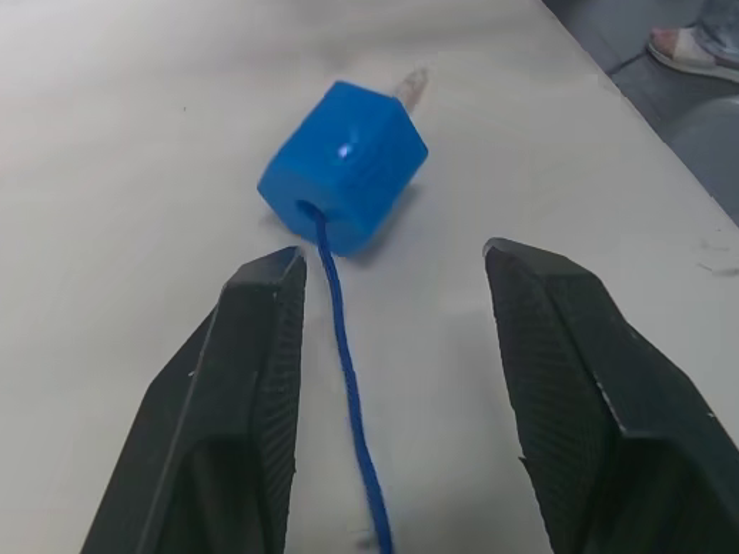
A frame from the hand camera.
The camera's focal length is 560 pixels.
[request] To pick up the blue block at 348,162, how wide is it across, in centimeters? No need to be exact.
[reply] 3 centimeters
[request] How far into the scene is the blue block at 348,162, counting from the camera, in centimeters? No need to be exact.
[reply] 12 centimeters
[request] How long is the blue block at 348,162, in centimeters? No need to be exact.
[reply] 4 centimeters
